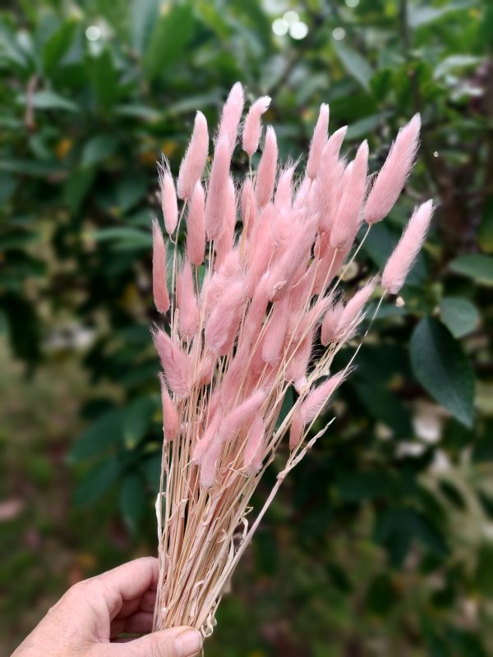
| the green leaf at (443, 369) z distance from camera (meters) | 0.756 |
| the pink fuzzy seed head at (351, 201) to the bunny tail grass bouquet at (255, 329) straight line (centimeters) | 11.2 |
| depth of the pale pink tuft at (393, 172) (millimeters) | 636 |
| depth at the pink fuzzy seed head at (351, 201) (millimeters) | 636 |
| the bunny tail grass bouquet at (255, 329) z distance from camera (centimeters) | 65.4 |
